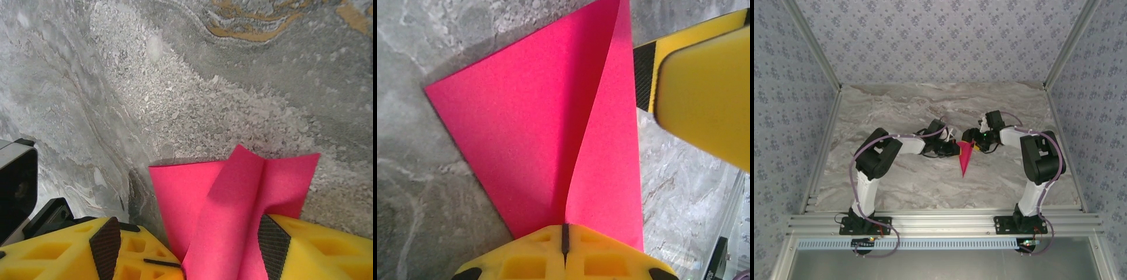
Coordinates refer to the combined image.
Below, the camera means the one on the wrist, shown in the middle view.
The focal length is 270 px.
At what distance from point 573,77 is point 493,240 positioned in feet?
0.189

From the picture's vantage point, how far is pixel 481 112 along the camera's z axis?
6.9cm

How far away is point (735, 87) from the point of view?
0.141ft

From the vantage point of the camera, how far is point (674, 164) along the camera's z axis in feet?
0.655

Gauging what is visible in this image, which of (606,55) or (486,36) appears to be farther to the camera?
(606,55)

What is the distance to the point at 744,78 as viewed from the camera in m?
0.042

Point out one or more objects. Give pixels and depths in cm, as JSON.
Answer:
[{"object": "paper plane", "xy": [537, 140], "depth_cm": 8.2}]

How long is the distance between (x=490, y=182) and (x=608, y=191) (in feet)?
0.167

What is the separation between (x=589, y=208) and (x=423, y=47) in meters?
0.076

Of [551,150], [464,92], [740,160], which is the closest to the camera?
[740,160]

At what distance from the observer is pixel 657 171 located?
174 millimetres

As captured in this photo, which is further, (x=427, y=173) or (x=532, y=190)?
(x=532, y=190)

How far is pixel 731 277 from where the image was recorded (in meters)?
0.568

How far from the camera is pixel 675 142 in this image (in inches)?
7.68

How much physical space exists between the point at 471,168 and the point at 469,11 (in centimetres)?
4.0

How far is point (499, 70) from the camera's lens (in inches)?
2.81

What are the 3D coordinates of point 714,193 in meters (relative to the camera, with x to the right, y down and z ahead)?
(0.190, 0.067, 0.333)

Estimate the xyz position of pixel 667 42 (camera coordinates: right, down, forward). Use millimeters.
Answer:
(43, -40, 110)
